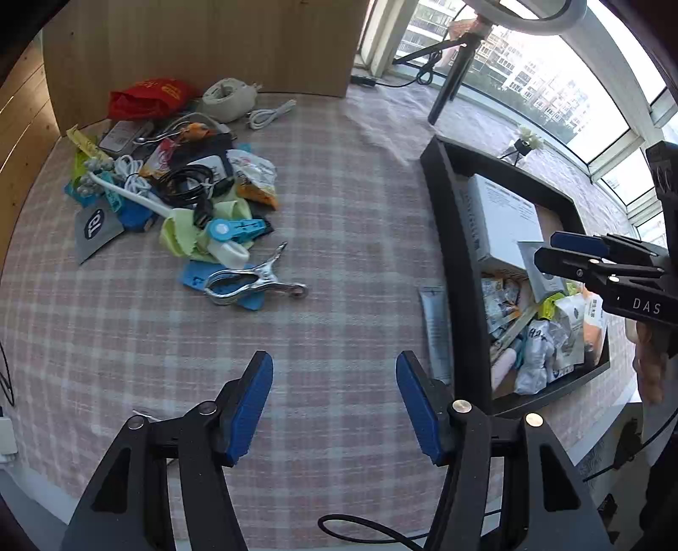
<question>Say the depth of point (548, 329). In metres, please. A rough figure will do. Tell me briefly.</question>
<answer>The z-distance from the camera to point (548, 329) is 0.21 m.</answer>
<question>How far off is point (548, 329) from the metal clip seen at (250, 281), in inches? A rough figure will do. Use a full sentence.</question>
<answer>From the metal clip seen at (250, 281) to point (548, 329) it is 12 in.</answer>
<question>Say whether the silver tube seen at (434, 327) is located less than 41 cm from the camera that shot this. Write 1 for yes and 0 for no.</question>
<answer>1</answer>
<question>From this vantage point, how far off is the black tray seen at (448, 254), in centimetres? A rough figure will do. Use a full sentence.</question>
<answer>Relative to the camera, the black tray seen at (448, 254) sits at a depth of 24 cm.</answer>
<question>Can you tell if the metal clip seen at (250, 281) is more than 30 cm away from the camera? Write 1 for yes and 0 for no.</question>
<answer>0</answer>
